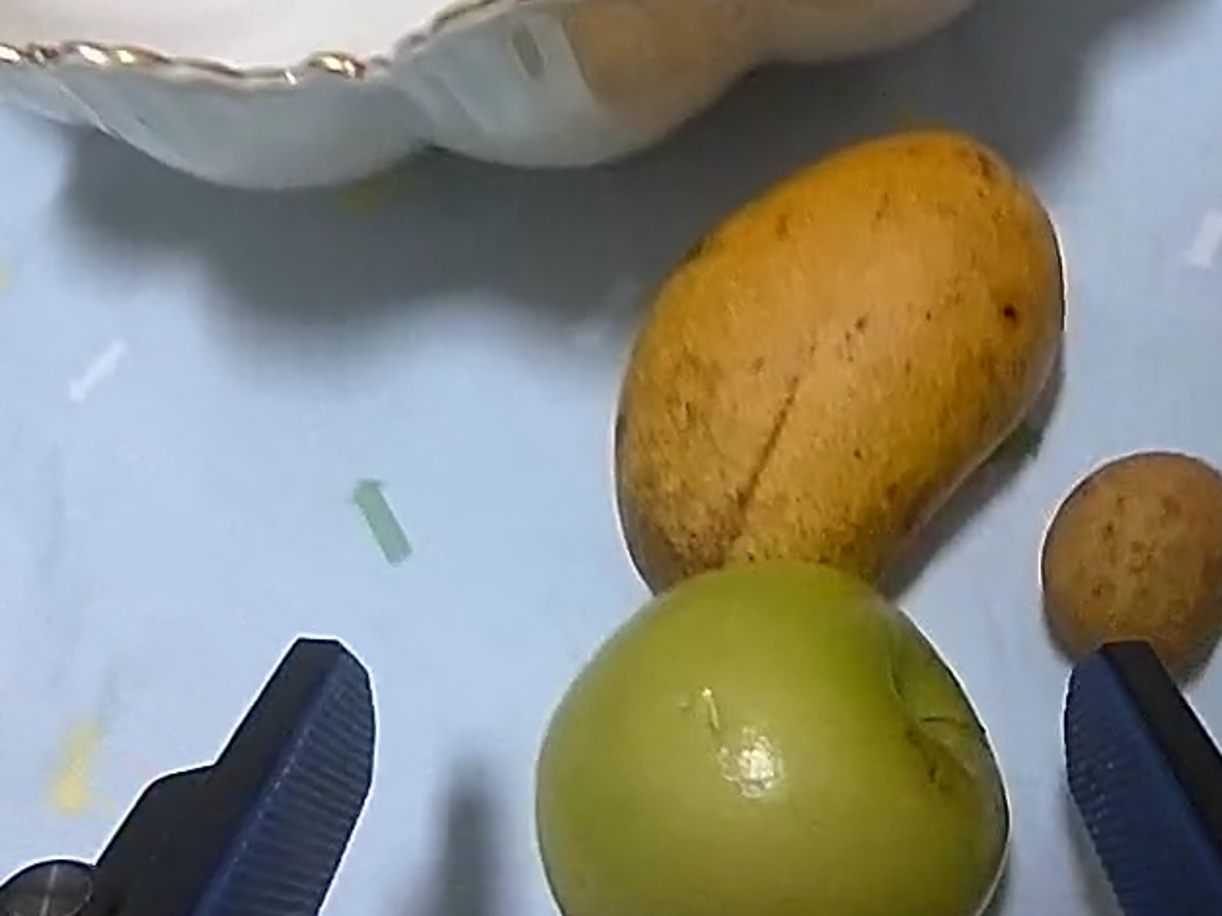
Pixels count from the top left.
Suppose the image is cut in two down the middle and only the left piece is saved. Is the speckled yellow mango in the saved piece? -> No.
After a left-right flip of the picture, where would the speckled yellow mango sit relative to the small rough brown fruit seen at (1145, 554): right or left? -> Right.
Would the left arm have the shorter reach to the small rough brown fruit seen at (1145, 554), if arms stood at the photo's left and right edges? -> No.
